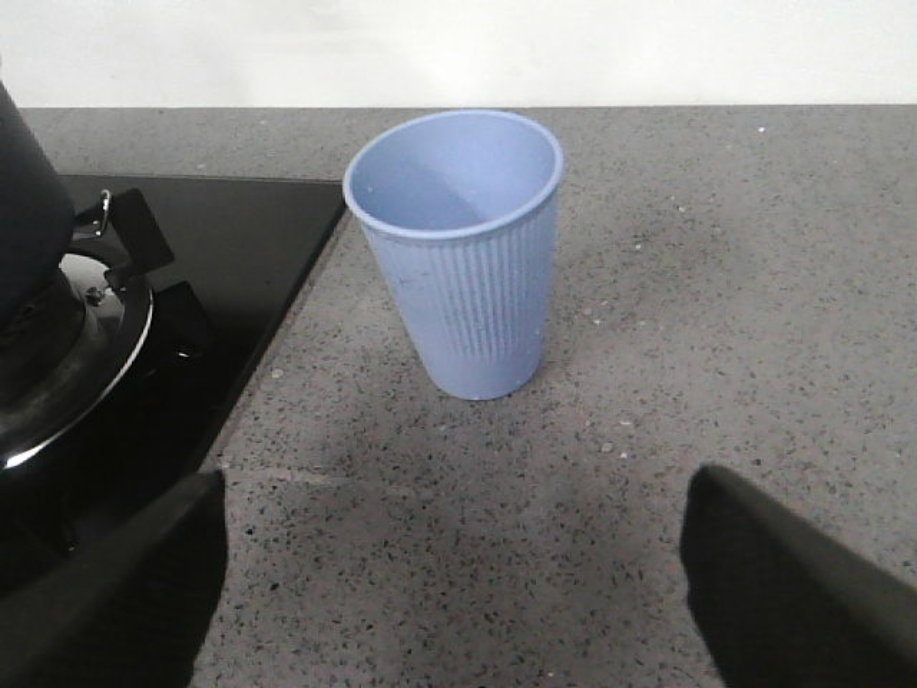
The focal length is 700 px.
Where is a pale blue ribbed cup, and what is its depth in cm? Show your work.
Position in the image: (450, 194)
Endpoints: (425, 116), (540, 357)
Span in the image = sqrt((540 - 425)^2 + (357 - 116)^2) = 267 px
True span: about 11.3 cm
Distance from the camera = focal length * true span / span in the image = 700 * 11.3 / 267 = 29.6 cm
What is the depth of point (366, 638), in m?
0.25
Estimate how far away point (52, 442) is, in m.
0.32
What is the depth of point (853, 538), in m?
0.25
